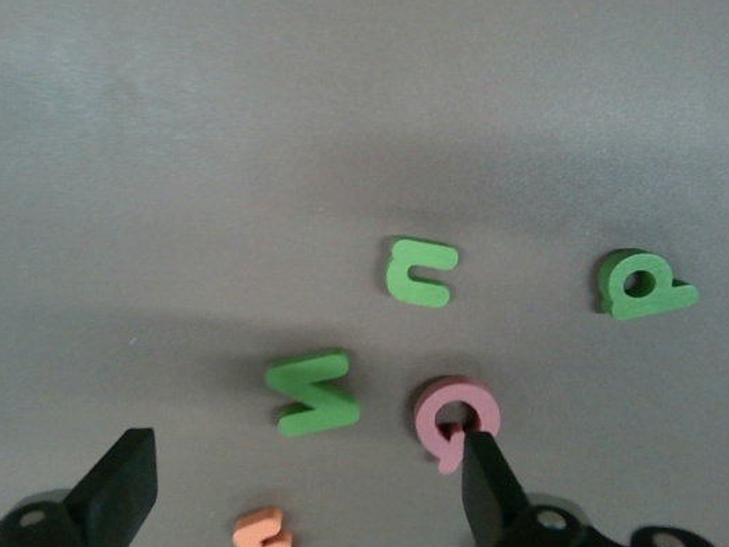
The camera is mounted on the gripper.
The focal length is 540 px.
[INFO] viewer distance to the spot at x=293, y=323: 21 cm
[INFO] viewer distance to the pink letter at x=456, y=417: 22 cm
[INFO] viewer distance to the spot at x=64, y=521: 10 cm
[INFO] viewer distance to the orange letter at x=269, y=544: 22 cm
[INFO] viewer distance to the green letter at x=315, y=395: 21 cm
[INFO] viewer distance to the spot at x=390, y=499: 23 cm
